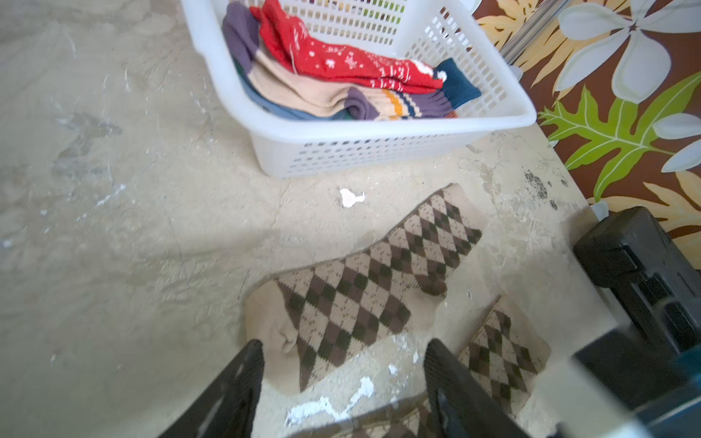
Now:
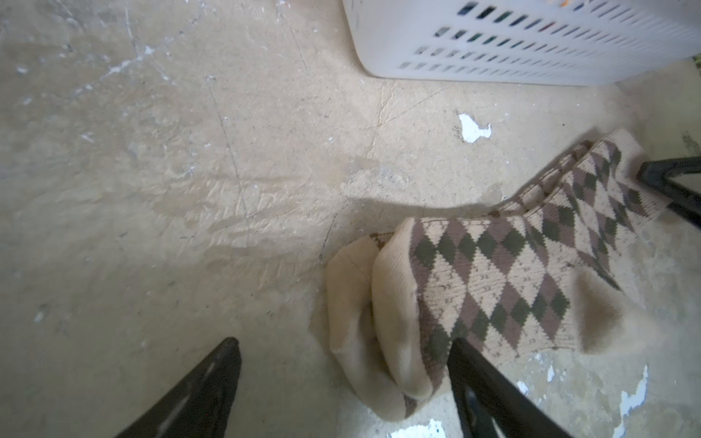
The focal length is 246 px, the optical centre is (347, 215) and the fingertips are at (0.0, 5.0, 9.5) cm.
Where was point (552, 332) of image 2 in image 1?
[398, 331]
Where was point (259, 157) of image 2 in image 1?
[196, 240]
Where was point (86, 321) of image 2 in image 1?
[82, 357]
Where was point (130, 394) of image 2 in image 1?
[110, 400]
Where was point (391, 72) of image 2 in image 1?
[283, 175]
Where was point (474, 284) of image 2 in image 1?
[335, 314]
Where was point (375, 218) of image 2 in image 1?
[278, 267]
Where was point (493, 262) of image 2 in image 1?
[349, 298]
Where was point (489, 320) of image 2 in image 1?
[351, 334]
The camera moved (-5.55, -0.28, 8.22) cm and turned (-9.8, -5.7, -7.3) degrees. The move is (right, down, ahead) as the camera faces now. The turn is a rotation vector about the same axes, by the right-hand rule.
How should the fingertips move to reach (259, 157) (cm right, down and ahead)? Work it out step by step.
Same point in image 1: (196, 240)
Lens distortion: small
With the camera's turn undone = (196, 240) rotated by (9.8, 5.7, 7.3) degrees = (228, 181)
Disparity in x = 228 − 259 = -31 px
Pixels from centre = 228 − 347 = -119 px
Depth = (focal length × move right − pixels from centre × move ahead) ÷ disparity = (246 × (-5.55) − (-119) × 8.22) ÷ (-31) = (-1365.3 − (-978.18)) ÷ (-31) = -387.12 ÷ (-31) = 12.5 cm
Right of the camera ≈ -4.5 cm
Down from the camera ≈ -2.8 cm
From the fingertips = (right, down, depth) − fingertips = (-4.5, -2.8, 12.5) − (0.0, 5.0, 9.5) = (-4.5, -7.8, 3.0) cm
Would the fingertips close on that exact spot? no
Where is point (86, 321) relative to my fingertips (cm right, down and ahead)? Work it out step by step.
Same point in image 1: (82, 357)
Lens distortion: small, but non-square pixels can throw off triangulation
Depth ≈ 8.5 cm
Right of the camera ≈ -9.0 cm
Down from the camera ≈ 3.4 cm
From the fingertips = (right, down, depth) − fingertips = (-9.0, 3.4, 8.5) − (0.0, 5.0, 9.5) = (-9.0, -1.6, -1.0) cm
Would the fingertips close on that exact spot? no
